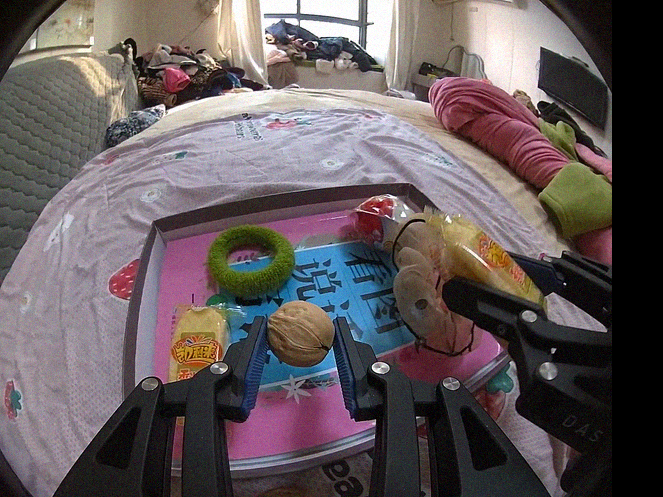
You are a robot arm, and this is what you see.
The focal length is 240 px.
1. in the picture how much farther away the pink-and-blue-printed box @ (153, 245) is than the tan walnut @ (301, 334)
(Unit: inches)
4 inches
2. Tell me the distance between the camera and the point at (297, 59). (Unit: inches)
69 inches
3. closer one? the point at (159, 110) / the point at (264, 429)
the point at (264, 429)
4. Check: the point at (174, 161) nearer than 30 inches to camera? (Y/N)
Y
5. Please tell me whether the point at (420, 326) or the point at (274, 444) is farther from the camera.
the point at (420, 326)
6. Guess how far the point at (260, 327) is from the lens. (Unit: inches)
4 inches
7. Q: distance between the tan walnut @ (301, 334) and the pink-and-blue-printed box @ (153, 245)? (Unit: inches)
7 inches
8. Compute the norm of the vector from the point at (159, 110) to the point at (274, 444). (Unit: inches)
52 inches
